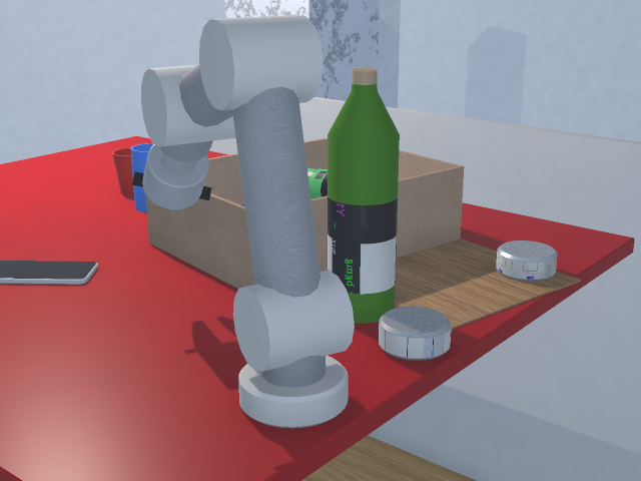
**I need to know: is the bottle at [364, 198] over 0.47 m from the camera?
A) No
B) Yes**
B

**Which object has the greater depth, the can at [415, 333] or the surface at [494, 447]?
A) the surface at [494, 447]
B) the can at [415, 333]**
A

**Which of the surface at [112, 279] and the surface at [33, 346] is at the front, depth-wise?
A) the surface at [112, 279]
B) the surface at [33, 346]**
B

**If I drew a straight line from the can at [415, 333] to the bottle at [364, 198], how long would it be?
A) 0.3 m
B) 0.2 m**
B

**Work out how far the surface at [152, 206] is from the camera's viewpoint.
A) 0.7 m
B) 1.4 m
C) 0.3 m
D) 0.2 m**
B

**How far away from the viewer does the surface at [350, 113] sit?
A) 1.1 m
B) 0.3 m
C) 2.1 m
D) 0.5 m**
A

